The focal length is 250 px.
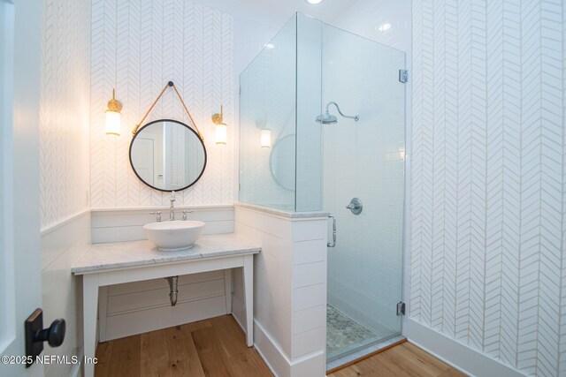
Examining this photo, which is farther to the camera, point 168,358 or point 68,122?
point 168,358

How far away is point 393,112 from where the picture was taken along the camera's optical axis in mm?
1988

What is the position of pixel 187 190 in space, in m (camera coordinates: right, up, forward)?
(-0.82, -0.02, 2.21)

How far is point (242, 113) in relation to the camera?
2.34 meters

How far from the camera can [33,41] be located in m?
0.54

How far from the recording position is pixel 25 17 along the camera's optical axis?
1.66ft

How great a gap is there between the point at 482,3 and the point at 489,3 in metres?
0.04

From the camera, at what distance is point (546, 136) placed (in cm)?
125

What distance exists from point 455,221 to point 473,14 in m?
1.26

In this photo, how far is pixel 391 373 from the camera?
5.13ft

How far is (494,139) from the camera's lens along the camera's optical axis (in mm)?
1438

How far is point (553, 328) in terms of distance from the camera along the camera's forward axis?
1.23 m

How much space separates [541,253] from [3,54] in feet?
6.66

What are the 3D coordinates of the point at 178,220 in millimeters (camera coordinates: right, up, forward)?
(-865, -263, 2104)

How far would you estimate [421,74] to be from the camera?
72.3 inches

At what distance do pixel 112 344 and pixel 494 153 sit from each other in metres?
2.79

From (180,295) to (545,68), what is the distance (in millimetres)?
2747

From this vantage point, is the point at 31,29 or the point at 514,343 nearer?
the point at 31,29

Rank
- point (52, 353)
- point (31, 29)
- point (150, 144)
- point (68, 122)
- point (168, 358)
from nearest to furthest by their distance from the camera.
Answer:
point (31, 29)
point (52, 353)
point (68, 122)
point (168, 358)
point (150, 144)

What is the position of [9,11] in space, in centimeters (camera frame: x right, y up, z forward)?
(-50, 32, 46)

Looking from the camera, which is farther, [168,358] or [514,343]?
[168,358]

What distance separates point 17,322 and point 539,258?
1943 mm

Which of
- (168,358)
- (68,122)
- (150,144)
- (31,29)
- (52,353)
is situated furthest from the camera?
(150,144)
